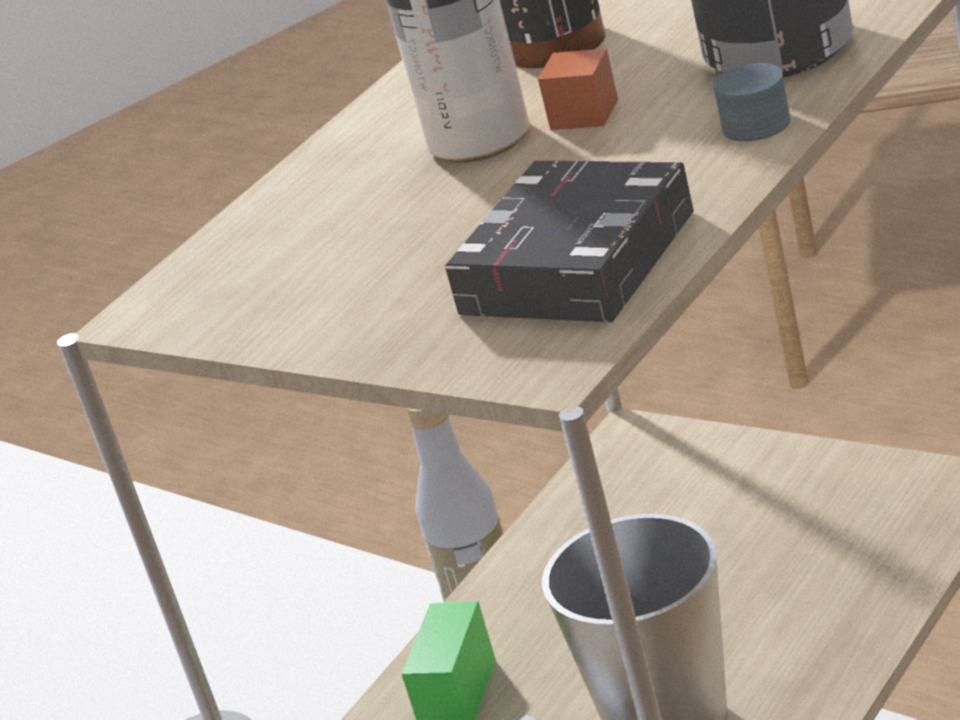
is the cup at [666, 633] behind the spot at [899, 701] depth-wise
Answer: no
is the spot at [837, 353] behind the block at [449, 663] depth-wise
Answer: yes
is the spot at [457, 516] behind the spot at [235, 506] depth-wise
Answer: no
